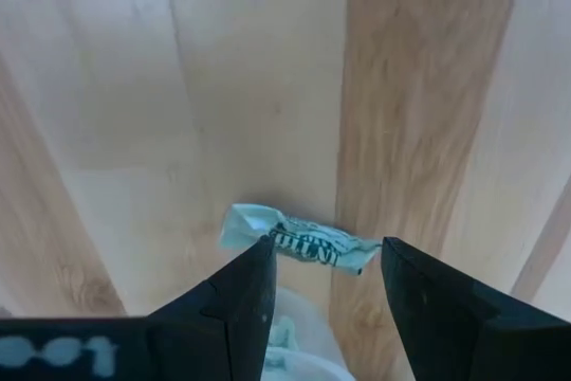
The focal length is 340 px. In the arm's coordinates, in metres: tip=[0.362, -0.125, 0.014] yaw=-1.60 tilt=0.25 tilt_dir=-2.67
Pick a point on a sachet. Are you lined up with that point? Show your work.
Sachet: at (298, 242)
Where the gripper would land: (324, 223)
Gap right in the image ≈ -0.010 m
Gap up in the image ≈ -0.004 m
Image right, in the arm's axes = (cos(yaw), sin(yaw)) = (cos(-1.60), sin(-1.60)) = (-0.029, -1.000)
Image up, in the arm's axes = (-sin(yaw), cos(yaw)) = (1.000, -0.029)
Move = gap right × image right + gap up × image up = -0.010 × (-0.029, -1.000) + (-0.004) × (1.000, -0.029) = (-0.004, 0.010) m
Target = tip + move = (0.362, -0.125) + (-0.004, 0.010) = (0.358, -0.115) m
Distance to move = √((-0.004)² + 0.010²) = 0.011 m
Lined up (within 0.02 m)? 0.011 < 0.02, so yes
